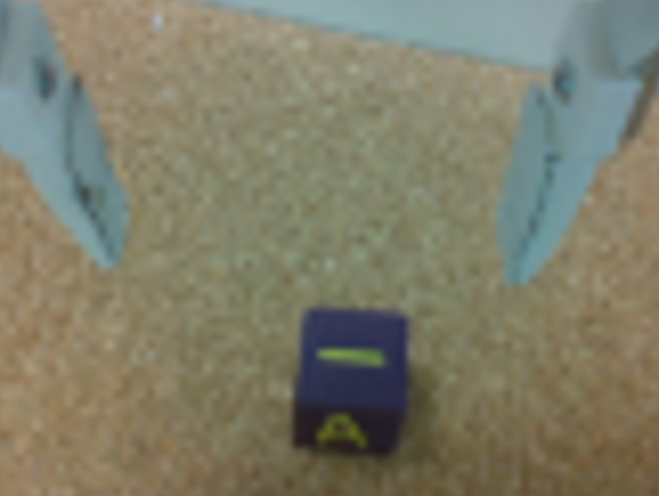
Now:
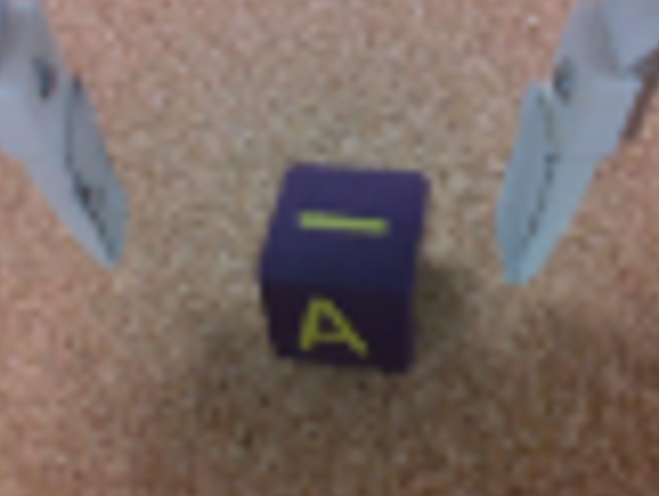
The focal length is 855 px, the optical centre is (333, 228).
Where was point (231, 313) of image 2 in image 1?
[255, 411]
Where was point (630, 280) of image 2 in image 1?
[544, 375]
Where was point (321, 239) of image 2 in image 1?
[337, 370]
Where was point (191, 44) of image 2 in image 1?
[188, 169]
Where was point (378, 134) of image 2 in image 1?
[350, 253]
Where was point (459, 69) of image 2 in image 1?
[408, 195]
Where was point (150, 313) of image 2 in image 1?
[191, 413]
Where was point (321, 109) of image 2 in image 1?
[303, 231]
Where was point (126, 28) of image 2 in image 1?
[130, 152]
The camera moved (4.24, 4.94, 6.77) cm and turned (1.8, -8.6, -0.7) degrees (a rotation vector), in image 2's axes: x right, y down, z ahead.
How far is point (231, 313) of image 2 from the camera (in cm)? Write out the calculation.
Match in image 1: (255, 411)
Lens distortion: small
Without the rotation = (255, 411) rotated by (-1.8, 8.6, 0.7) degrees = (381, 439)
Shift in x = 381 - 231 = 150 px
Pixels from centre = 381 - 333 = 48 px
Depth = (focal length * move right - pixels from centre * move ahead) / shift = (855 * 4.24 - 48 * 6.77) / 150 = (3625.2 - 324.96) / 150 = 3300.24 / 150 = 22.0 cm
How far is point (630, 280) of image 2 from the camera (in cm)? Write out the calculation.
Match in image 1: (544, 375)
Lens distortion: small
Without the rotation = (544, 375) rotated by (-1.8, 8.6, 0.7) degrees = (686, 415)
Shift in y = 415 - 280 = 135 px
Pixels from centre = 415 - 228 = 187 px
Depth = (focal length * move down - pixels from centre * move ahead) / shift = (855 * 4.94 - 187 * 6.77) / 135 = (4223.7 - 1265.99) / 135 = 2957.71 / 135 = 21.9 cm
